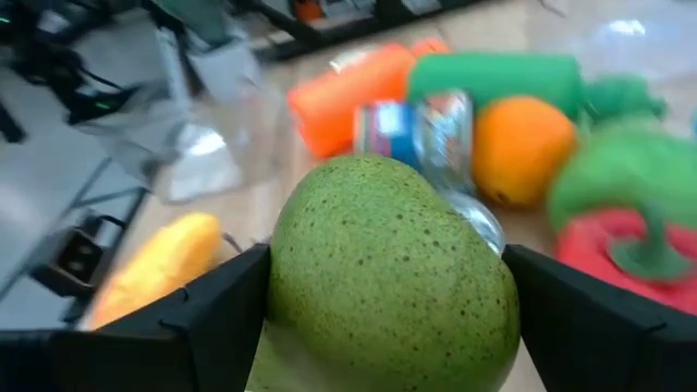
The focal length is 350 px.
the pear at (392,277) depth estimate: 0.078 m
